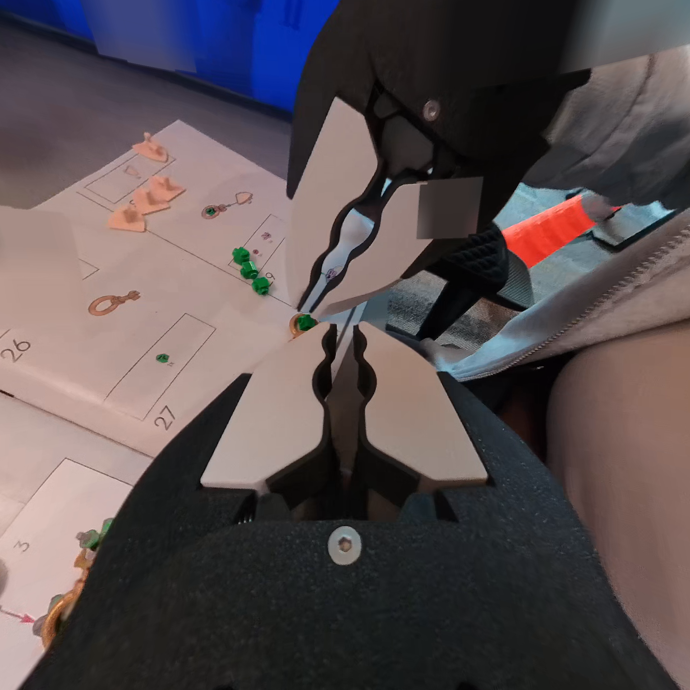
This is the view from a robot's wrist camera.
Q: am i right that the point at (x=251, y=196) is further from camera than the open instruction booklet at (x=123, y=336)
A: Yes.
